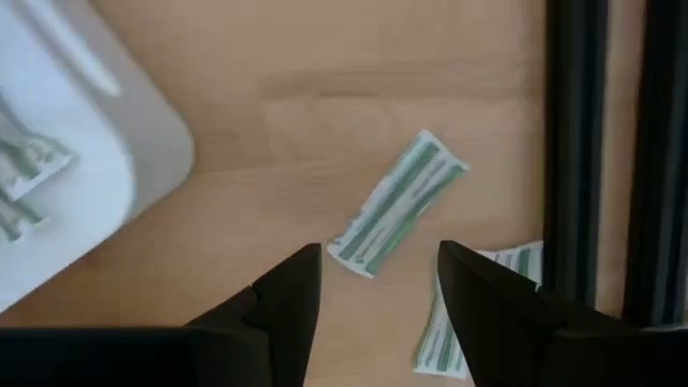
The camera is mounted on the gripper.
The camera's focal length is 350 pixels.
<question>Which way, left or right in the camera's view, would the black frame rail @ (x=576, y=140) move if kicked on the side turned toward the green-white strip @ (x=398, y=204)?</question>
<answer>right</answer>
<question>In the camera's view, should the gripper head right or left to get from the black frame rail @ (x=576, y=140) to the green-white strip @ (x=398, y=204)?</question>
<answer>left</answer>
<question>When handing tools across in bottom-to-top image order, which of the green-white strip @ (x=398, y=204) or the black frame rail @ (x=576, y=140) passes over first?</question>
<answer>the green-white strip</answer>
